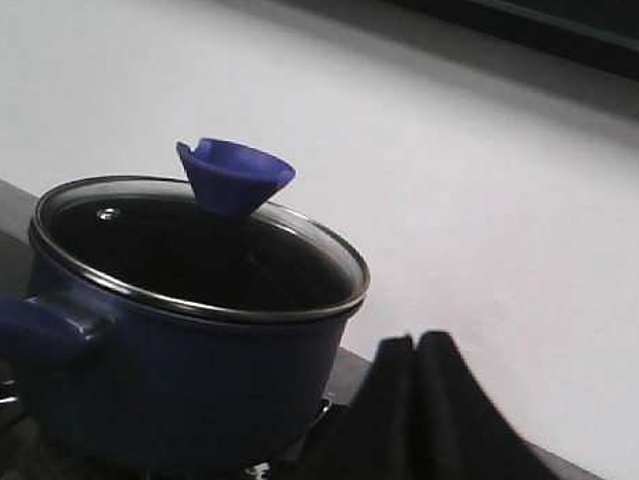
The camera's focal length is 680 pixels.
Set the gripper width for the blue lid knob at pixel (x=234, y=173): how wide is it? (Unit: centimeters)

Maybe 4.9 centimeters.

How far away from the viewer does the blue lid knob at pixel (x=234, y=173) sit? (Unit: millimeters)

339 millimeters or so.

